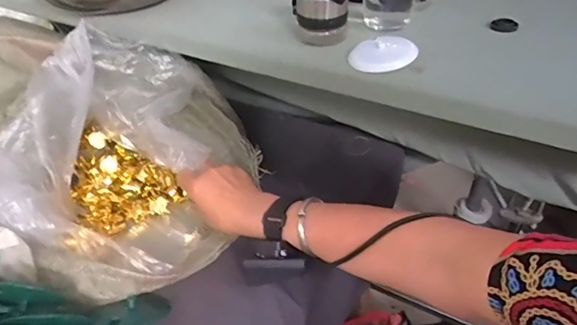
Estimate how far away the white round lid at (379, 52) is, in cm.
53.1
